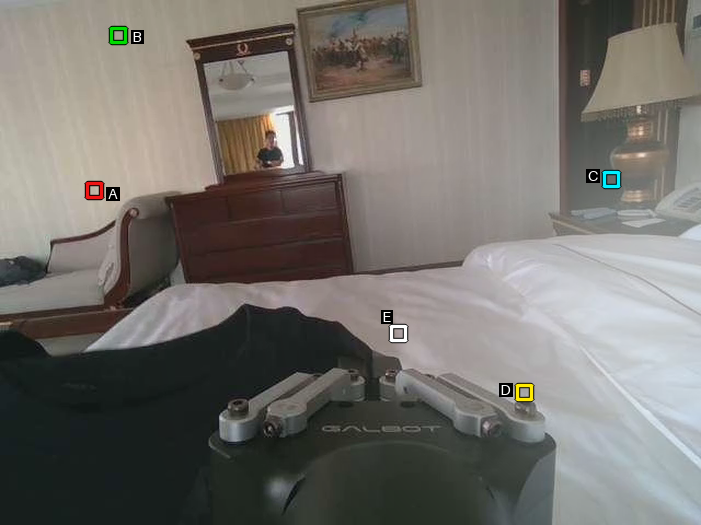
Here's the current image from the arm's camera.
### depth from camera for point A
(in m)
3.29 metres

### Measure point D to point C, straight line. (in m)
2.91 metres

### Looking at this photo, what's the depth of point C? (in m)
2.92 metres

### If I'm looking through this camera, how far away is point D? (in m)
0.60 metres

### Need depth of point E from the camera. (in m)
0.88 metres

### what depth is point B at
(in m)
3.02 metres

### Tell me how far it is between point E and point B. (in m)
3.27 metres

